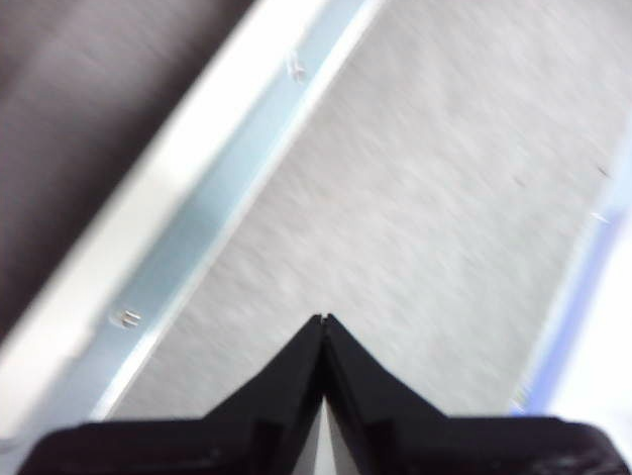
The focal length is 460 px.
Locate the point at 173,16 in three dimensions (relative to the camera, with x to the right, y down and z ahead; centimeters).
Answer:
(-6.8, -10.5, 21.9)

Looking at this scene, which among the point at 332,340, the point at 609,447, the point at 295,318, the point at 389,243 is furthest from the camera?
the point at 389,243

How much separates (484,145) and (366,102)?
0.083 meters

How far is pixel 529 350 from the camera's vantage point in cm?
29.4

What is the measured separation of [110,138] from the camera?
0.208 metres

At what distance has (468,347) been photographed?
0.909ft

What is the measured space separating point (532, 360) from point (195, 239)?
0.233 m

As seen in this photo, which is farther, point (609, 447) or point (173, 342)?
point (173, 342)

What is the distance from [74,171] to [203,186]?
0.066 metres

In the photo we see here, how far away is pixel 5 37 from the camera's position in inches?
7.65

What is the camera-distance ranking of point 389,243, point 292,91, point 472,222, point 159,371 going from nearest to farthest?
point 292,91 → point 159,371 → point 389,243 → point 472,222

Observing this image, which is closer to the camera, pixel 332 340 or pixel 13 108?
pixel 332 340

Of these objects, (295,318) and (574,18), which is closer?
(295,318)

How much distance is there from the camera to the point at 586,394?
31.1 centimetres

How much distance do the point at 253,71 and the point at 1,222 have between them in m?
0.122

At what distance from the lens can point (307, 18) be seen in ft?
0.654

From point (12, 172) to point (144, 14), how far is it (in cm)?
9.2

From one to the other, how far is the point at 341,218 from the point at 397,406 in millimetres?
172

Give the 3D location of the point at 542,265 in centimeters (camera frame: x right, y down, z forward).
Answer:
(14.8, 1.8, 29.9)

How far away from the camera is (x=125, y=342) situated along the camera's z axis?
169 millimetres

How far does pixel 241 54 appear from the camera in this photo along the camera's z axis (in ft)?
0.623

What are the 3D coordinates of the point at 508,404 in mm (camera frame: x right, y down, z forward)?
(120, 105, 287)

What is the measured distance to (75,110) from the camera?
20.4 cm
